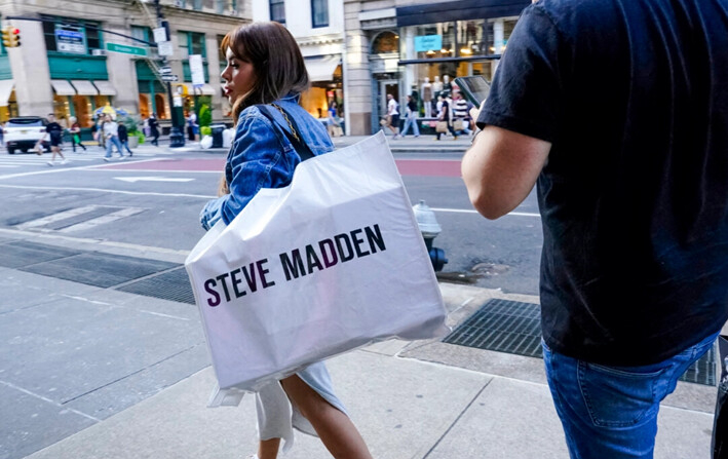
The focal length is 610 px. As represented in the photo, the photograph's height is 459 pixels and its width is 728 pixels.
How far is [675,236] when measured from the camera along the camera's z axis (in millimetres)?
1280

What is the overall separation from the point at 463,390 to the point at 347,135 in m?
25.1

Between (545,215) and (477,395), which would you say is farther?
(477,395)

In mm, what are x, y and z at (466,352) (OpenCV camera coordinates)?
(636, 764, 3801)

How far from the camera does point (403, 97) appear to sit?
26.6 metres

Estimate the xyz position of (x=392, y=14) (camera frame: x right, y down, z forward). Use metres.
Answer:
(1.20, -8.99, 25.69)

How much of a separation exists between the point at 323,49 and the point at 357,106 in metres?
3.53

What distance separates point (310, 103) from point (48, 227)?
2106 centimetres

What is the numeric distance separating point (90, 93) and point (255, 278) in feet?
120

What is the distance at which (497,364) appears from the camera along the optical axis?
3625 mm

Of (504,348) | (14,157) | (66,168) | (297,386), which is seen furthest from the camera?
(14,157)

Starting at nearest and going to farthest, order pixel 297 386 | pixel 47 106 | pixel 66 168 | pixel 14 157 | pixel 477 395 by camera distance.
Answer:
pixel 297 386 → pixel 477 395 → pixel 66 168 → pixel 14 157 → pixel 47 106

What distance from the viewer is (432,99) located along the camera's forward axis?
25203 millimetres

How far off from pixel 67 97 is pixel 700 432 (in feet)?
120

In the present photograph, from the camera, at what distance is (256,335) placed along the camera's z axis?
1720 mm

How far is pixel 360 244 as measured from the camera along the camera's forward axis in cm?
175

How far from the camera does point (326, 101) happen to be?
2955 cm

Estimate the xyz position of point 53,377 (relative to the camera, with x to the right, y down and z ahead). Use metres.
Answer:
(-1.88, 0.90, 3.72)

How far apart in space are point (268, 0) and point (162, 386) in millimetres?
28228

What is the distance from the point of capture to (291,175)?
200cm

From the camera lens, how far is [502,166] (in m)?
1.27

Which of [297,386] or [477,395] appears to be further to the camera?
[477,395]

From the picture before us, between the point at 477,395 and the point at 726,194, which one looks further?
the point at 477,395
